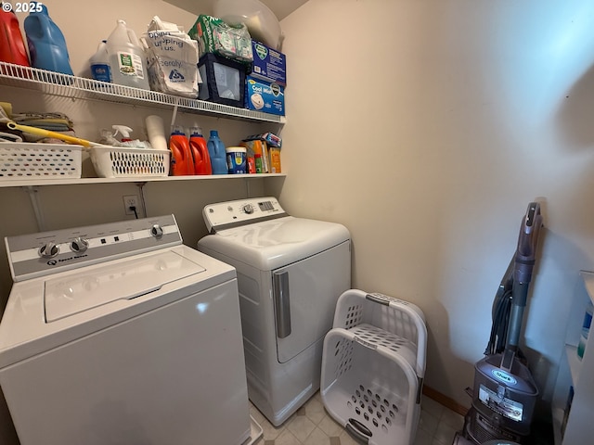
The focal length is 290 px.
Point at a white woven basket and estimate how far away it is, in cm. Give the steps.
Position in the image: (129, 162)
Endpoints: (91, 160), (168, 164)
Span in pixels = √((168 − 91)² + (164 − 160)²) = 77 px
Physical span ≈ 33.8 cm
Distance = focal length × physical span ÷ span in pixels = 290 × 33.8 ÷ 77 = 127.3 cm
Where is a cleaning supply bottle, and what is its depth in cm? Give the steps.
Position in the image: (126, 57)
Endpoints: (118, 20), (135, 87)
Span in pixels = √((135 − 118)² + (87 − 20)²) = 69 px
Physical span ≈ 29.2 cm
Distance = focal length × physical span ÷ span in pixels = 290 × 29.2 ÷ 69 = 122.7 cm
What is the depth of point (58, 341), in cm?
78.5
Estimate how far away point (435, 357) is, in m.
1.489
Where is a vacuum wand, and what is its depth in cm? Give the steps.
Position in the image: (522, 278)
Endpoints: (507, 369), (535, 202)
Span in pixels = √((535 − 507)² + (369 − 202)²) = 169 px
Physical span ≈ 62.4 cm
Distance = focal length × physical span ÷ span in pixels = 290 × 62.4 ÷ 169 = 107.1 cm
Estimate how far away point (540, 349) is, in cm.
118.9
